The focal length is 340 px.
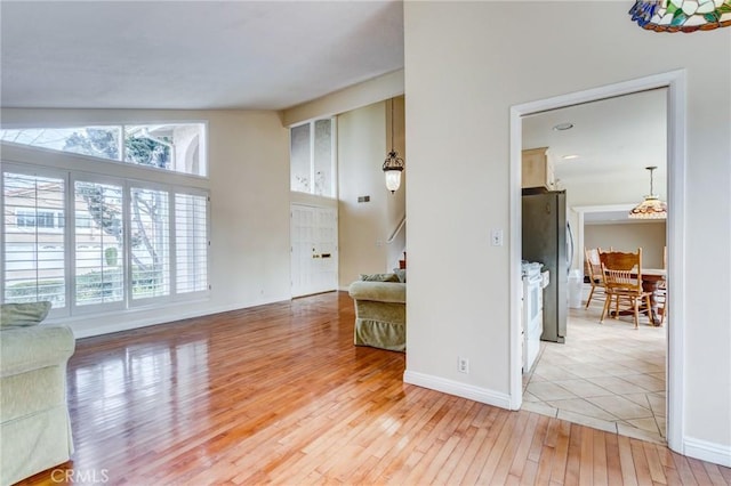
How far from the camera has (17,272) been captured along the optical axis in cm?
364

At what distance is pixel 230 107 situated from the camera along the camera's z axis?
557 cm

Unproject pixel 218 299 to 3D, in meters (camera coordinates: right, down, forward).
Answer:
(-2.43, 0.94, 5.63)

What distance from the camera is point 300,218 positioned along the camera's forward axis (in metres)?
7.30

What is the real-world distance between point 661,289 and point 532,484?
561cm

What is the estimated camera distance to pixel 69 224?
404 cm

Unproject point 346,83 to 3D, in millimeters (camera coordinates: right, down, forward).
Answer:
(-283, -2393, 5102)

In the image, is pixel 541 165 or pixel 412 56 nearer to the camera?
pixel 412 56

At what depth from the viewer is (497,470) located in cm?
173

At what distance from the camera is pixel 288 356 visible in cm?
347

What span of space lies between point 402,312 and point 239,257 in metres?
3.50

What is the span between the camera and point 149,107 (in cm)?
466

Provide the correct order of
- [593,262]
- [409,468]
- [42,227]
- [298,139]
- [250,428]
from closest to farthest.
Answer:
[409,468] < [250,428] < [42,227] < [593,262] < [298,139]

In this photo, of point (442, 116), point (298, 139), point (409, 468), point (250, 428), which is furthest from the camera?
point (298, 139)

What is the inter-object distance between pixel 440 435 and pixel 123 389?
2468 millimetres

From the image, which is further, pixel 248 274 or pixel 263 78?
pixel 248 274

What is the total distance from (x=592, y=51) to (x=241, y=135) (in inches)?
208

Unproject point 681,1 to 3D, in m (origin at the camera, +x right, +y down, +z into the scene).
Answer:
(1.15, -0.88, 1.24)

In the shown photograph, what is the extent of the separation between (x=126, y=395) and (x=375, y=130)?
21.9ft

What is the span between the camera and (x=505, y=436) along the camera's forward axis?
80.2 inches

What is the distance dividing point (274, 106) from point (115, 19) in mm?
3484

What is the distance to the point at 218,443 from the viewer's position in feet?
6.45
